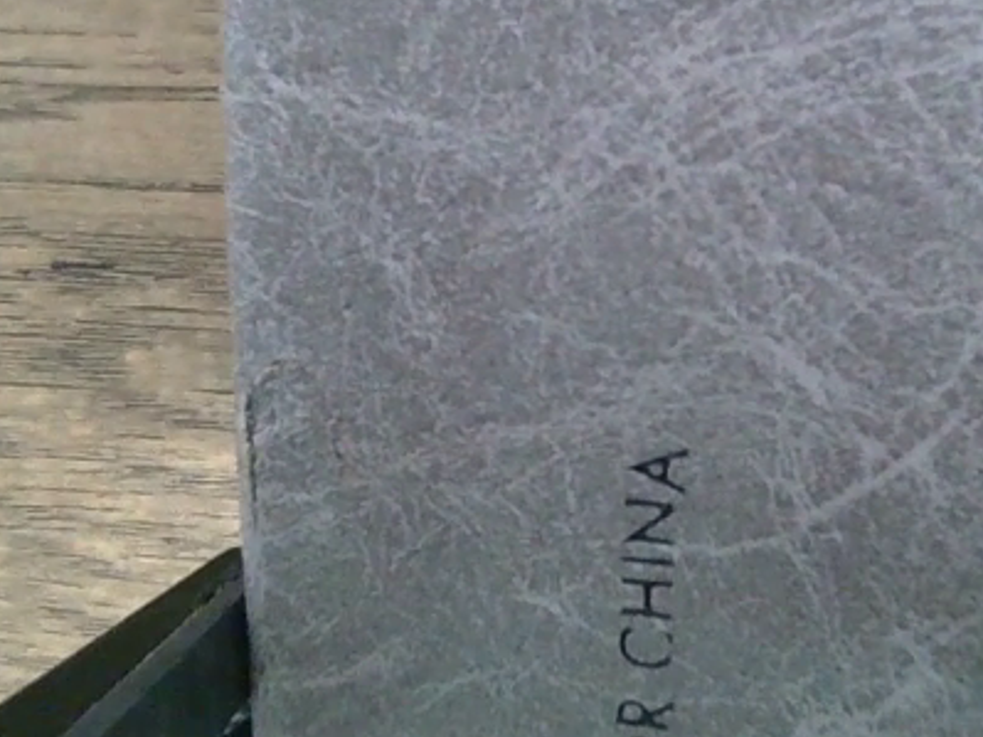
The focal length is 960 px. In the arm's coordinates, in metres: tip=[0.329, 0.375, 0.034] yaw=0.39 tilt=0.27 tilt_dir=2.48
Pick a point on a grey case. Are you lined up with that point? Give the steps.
Grey case: at (698, 134)
Going straight down, the gripper lands at: (629, 598)
Gap right in the image ≈ 0.008 m
Gap up in the image ≈ 0.048 m
Image right, in the arm's axes = (cos(yaw), sin(yaw)) = (cos(0.39), sin(0.39)) = (0.925, 0.380)
Image up, in the arm's axes = (-sin(yaw), cos(yaw)) = (-0.380, 0.925)
Move = gap right × image right + gap up × image up = 0.008 × (0.925, 0.380) + 0.048 × (-0.380, 0.925) = (-0.011, 0.047) m
New position = tip + move = (0.329, 0.375) + (-0.011, 0.047) = (0.318, 0.422) m
Length of the move = √((-0.011)² + 0.047²) = 0.048 m
Lined up (within 0.02 m)? 0.048 ≥ 0.02, so no
